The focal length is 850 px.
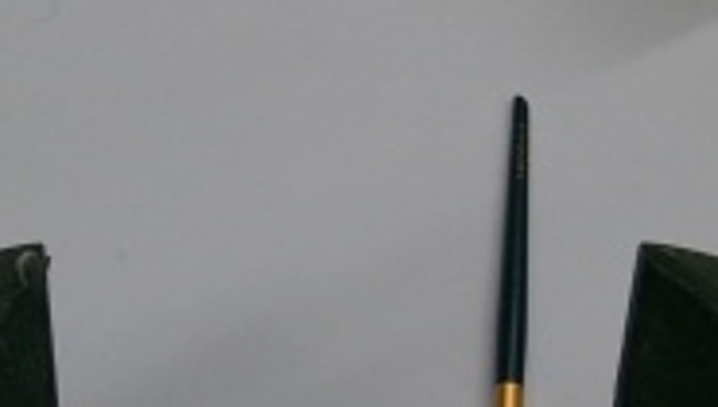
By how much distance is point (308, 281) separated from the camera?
243 millimetres

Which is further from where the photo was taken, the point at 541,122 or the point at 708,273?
the point at 541,122

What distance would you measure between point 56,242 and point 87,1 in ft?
0.335

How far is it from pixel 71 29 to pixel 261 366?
143 mm

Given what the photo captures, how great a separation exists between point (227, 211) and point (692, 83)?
0.173 meters

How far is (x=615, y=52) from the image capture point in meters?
0.319

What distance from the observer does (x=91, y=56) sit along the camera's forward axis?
0.284 metres

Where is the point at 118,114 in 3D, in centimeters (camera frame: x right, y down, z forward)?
(-7.8, -2.8, 27.1)

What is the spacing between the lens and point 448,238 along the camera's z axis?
0.259 m

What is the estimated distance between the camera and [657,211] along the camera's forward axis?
277mm

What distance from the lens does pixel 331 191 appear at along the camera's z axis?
26.3cm

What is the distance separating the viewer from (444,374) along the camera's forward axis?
23.1 cm

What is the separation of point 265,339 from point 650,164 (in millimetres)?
143

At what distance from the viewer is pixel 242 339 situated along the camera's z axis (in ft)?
0.748

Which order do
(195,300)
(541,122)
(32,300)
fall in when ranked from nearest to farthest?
(32,300) → (195,300) → (541,122)

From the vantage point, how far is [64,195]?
0.816 ft

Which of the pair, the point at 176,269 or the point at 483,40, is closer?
the point at 176,269

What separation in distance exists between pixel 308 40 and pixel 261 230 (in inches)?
3.27

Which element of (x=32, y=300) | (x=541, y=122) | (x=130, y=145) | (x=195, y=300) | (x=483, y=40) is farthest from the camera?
(x=483, y=40)

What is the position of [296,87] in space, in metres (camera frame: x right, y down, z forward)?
(-0.022, -0.038, 0.288)

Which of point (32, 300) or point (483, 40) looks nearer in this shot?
point (32, 300)

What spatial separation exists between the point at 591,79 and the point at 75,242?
18.5 centimetres

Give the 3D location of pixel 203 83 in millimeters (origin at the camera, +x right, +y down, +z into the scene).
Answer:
(-52, -39, 283)
